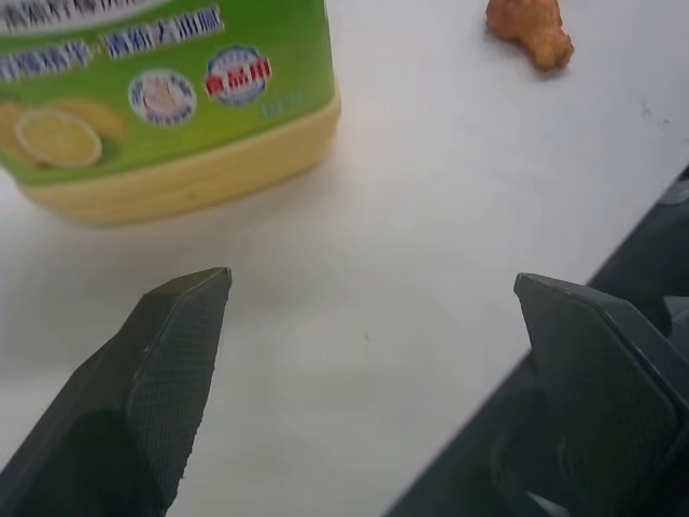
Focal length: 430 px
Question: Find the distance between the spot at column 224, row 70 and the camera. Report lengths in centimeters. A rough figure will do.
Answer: It's roughly 15 cm from the lens.

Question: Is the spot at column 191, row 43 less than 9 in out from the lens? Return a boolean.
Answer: True

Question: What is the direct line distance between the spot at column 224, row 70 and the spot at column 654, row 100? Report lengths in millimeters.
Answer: 226 mm

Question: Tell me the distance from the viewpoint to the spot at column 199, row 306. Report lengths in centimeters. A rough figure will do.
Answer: Its depth is about 8 cm.

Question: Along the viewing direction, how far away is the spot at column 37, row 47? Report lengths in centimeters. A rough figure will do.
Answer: About 12 cm from the camera.

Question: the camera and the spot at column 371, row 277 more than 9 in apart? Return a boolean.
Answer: False

